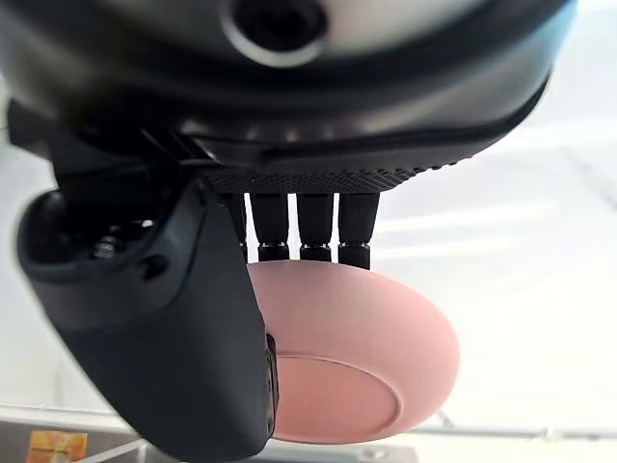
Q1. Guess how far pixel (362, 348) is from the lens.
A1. Somewhere near 11.1 cm.

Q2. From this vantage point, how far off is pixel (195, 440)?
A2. Depth: 7.1 cm.

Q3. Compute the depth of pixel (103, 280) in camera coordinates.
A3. About 4.7 cm.

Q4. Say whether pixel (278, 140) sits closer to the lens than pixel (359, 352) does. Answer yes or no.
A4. Yes

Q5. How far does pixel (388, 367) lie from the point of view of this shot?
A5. About 11.5 cm.

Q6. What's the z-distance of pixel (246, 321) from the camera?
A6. About 7.4 cm from the camera.

